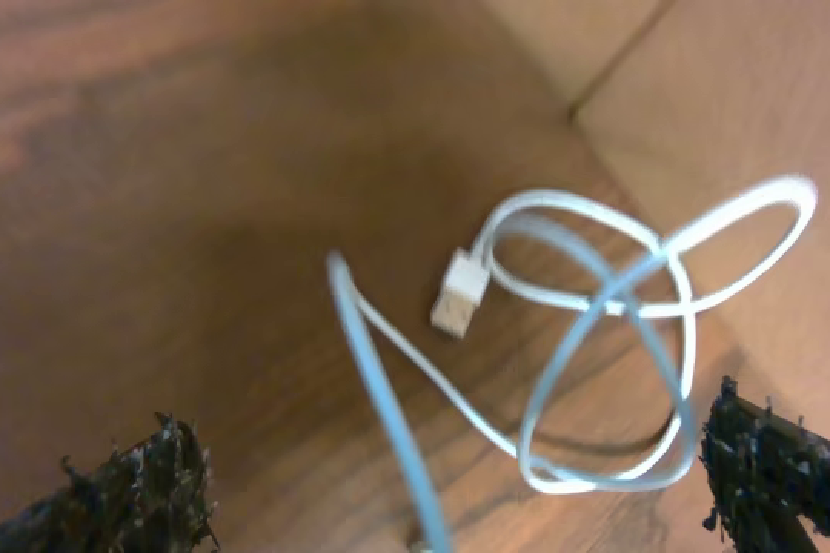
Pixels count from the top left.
The white plug lies ahead of the gripper tips, along the gripper axis, by 7.8 cm.
Depth aside, aligning with the white plug needs a move of 0.8 cm right and 0.2 cm up.
